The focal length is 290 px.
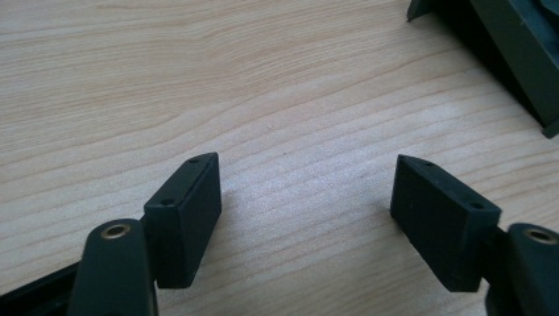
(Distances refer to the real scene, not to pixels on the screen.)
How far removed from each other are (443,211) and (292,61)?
0.107 m

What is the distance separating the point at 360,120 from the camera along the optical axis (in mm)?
131

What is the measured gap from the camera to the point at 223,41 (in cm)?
15.5

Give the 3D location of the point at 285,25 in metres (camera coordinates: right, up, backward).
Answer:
(0.003, 0.075, -0.161)

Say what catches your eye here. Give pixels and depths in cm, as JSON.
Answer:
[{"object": "rack", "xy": [506, 45], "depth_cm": 12.5}]

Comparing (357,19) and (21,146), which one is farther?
(357,19)

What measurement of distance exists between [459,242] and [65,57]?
0.188m

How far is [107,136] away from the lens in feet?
0.411

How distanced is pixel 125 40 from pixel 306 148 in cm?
11.6

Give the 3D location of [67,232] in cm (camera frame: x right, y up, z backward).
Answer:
(-7.9, -2.8, -10.5)

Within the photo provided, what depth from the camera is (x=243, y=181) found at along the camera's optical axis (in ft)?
0.382

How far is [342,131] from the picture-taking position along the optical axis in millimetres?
128

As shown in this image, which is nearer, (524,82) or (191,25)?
(524,82)

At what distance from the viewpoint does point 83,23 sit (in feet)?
0.528

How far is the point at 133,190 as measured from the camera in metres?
0.114

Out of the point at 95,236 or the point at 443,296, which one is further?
the point at 443,296

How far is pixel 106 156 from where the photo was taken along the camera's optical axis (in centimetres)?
12.1

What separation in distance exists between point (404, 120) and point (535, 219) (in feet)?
0.204
